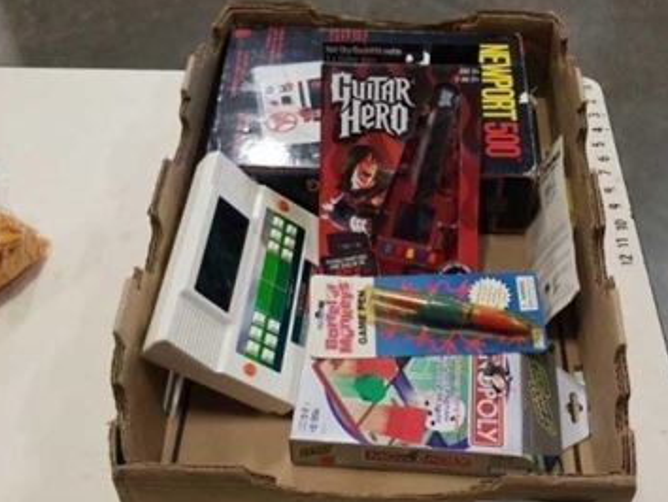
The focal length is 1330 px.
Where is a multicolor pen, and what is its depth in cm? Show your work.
Location: (446, 314)
Endpoints: (367, 301), (538, 331)
Apparent size = √((538 − 367)² + (331 − 301)²) = 174 px
True size ≈ 14.2 cm
Depth = focal length × true size ÷ apparent size = 1330 × 14.2 ÷ 174 = 108.5 cm
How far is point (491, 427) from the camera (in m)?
1.020
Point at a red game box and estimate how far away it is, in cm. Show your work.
Location: (399, 168)
Endpoints: (393, 272), (404, 65)
Apparent size = √((404 − 393)² + (272 − 65)²) = 207 px
True size ≈ 18.1 cm
Depth = focal length × true size ÷ apparent size = 1330 × 18.1 ÷ 207 = 116.3 cm
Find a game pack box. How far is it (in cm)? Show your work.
Location: (295, 106)
Endpoints: (219, 91), (533, 125)
Apparent size = √((533 − 219)² + (125 − 91)²) = 316 px
True size ≈ 28.3 cm
Depth = focal length × true size ÷ apparent size = 1330 × 28.3 ÷ 316 = 119.1 cm
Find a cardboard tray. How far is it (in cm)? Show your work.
Location: (253, 444)
Endpoints: (117, 482), (604, 267)
Apparent size = √((604 − 117)² + (482 − 267)²) = 532 px
True size ≈ 39.7 cm
Depth = focal length × true size ÷ apparent size = 1330 × 39.7 ÷ 532 = 99.3 cm
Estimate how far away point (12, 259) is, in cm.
115.5
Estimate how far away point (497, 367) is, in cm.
105.5
